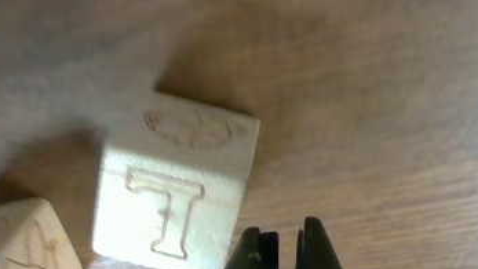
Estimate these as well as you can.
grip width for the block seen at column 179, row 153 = 3.1 cm.
